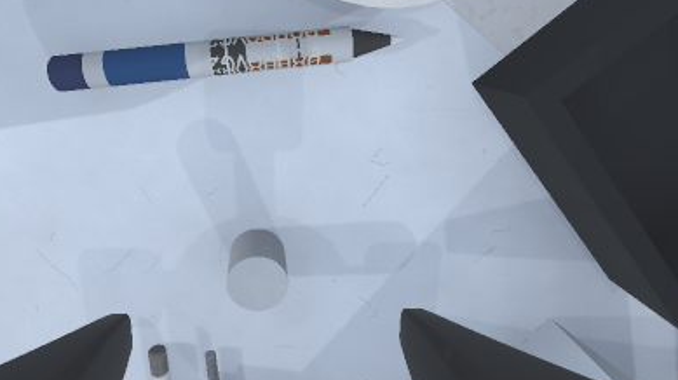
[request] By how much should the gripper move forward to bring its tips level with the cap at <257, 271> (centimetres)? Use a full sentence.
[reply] Projected onto the approach axis, the distance from the fingertips to the cap at <257, 271> comes to 2.7 centimetres.
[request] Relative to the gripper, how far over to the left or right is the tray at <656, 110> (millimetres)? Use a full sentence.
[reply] Taken left-right from the claw, the tray at <656, 110> is located 148 millimetres right.
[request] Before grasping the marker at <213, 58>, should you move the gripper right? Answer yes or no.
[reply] No
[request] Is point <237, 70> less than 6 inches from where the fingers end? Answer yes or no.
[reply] Yes
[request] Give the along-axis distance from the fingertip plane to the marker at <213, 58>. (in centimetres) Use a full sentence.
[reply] In the gripper's forward direction, the gap from the tips to the marker at <213, 58> measures 3.4 centimetres.
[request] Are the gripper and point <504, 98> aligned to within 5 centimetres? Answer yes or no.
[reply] No
